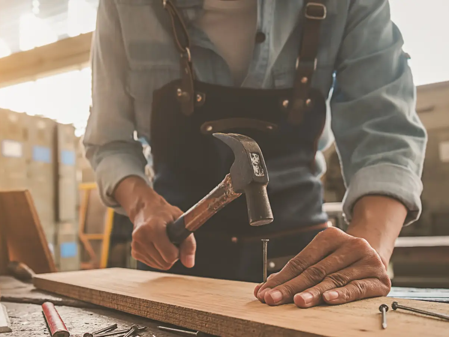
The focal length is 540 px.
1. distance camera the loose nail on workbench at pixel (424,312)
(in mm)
595 millimetres
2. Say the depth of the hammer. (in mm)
699 millimetres
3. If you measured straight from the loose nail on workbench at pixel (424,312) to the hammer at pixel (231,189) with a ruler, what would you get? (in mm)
263 millimetres
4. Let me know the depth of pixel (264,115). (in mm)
938 millimetres
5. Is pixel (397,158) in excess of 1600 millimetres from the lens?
No
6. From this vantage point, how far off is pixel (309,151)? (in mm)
985 millimetres
